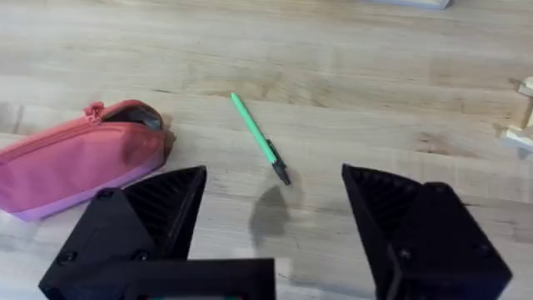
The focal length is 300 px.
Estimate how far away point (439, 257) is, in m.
0.104
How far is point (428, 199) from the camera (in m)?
0.131
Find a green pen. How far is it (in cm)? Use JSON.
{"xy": [265, 144], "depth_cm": 39.3}
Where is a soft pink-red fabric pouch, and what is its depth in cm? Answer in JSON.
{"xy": [98, 151], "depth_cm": 34.5}
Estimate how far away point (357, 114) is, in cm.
39.8
